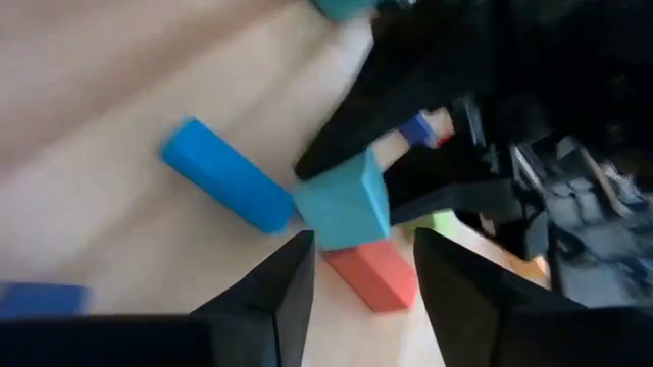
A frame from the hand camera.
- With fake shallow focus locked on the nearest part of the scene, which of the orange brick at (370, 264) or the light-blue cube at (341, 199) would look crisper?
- the light-blue cube
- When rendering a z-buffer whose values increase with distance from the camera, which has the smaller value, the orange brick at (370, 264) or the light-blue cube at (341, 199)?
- the light-blue cube
